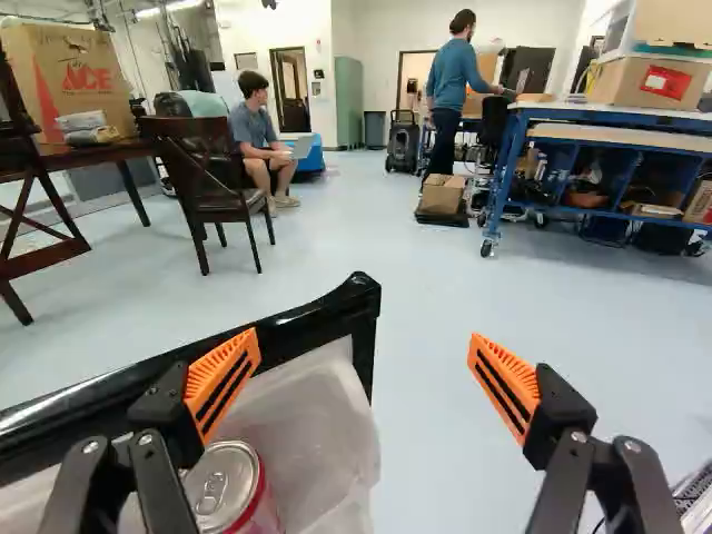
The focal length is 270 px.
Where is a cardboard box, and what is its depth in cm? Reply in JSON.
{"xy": [443, 189], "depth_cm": 263.6}
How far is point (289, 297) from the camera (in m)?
1.53
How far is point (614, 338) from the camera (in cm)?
129.3
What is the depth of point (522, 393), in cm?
12.3
